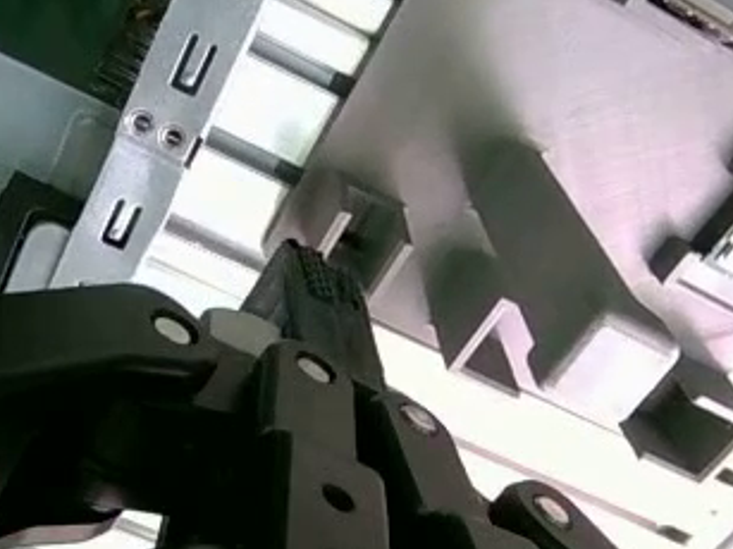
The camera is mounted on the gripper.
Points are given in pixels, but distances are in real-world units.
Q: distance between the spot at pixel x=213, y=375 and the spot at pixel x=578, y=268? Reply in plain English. approx 17.8 centimetres
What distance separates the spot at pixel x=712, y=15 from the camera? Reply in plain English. 33.7 centimetres or so.
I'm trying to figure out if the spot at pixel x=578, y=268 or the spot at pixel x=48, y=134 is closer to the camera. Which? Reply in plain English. I'd say the spot at pixel x=48, y=134.
